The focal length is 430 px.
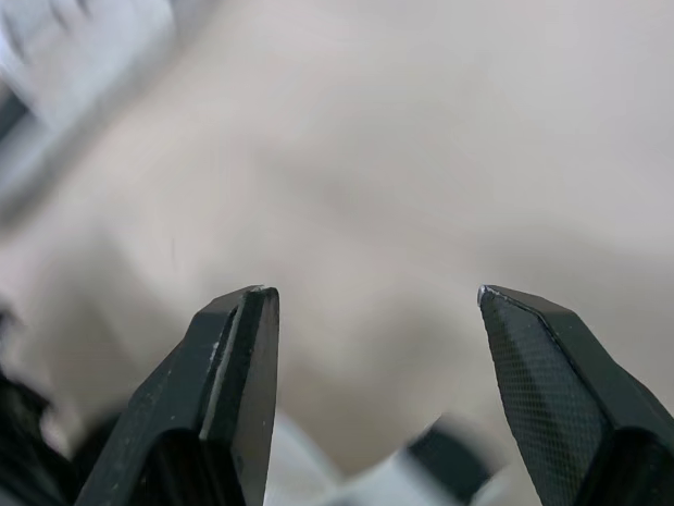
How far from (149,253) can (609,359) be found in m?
0.205

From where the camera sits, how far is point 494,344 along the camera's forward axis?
9.3 centimetres

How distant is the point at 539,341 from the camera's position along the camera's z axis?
73mm

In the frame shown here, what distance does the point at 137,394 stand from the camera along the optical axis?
2.40 inches

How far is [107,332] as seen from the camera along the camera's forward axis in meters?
0.212

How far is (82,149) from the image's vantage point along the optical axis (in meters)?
0.274

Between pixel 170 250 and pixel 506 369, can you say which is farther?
pixel 170 250

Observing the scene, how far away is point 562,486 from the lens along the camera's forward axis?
2.65 inches

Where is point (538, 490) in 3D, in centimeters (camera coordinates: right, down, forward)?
(3.5, 4.2, 7.5)

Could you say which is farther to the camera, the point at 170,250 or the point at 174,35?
the point at 174,35

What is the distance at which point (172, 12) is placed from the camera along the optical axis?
28.0 cm

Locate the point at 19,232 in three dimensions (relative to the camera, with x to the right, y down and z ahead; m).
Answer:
(-0.205, -0.013, 0.273)

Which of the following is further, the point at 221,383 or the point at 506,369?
the point at 506,369

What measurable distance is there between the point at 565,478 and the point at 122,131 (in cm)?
28.2

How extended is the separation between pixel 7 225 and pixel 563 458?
337 mm

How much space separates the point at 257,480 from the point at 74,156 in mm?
278

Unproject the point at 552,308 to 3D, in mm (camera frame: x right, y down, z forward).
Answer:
(39, 10, 77)

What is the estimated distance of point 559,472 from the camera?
6.8 centimetres

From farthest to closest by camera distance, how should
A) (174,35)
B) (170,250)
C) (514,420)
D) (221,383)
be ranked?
(174,35) → (170,250) → (514,420) → (221,383)

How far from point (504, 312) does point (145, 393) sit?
6.7 centimetres

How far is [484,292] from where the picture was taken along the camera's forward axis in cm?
9.6

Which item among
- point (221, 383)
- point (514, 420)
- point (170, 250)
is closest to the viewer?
point (221, 383)
